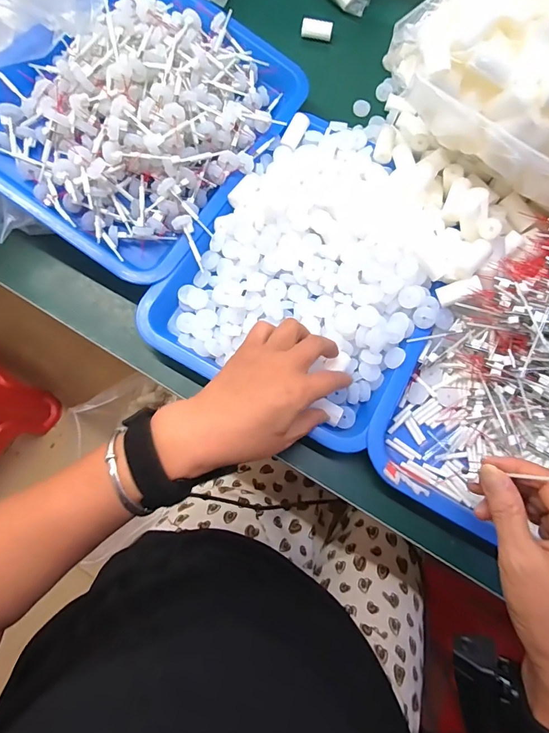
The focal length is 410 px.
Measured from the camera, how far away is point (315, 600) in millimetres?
495

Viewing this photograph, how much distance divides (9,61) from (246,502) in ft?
1.829

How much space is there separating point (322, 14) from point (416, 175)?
326 mm

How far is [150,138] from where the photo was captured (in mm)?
371

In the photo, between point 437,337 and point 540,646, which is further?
point 437,337

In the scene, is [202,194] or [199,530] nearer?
[202,194]

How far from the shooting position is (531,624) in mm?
255

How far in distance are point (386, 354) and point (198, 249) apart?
0.219 meters

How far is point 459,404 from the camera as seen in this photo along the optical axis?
15.78 inches

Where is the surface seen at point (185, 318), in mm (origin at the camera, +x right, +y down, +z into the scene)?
(-89, -49, 410)

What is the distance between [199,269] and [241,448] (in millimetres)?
208

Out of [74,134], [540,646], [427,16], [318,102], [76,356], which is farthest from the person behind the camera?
[76,356]

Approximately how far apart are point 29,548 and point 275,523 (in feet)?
1.061

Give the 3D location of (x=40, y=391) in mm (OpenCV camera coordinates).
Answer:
(-613, 64, 1091)

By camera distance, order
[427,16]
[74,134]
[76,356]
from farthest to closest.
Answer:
1. [76,356]
2. [74,134]
3. [427,16]

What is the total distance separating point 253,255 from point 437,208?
197 millimetres

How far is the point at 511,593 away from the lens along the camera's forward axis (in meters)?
0.263

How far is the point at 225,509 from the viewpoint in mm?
545

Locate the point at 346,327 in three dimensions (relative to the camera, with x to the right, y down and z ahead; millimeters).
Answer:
(71, -38, 394)

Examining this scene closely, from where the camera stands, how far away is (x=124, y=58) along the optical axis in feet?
1.170

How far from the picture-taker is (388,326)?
1.280ft

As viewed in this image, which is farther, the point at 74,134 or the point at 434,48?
the point at 74,134

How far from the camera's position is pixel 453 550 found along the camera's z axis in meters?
0.377
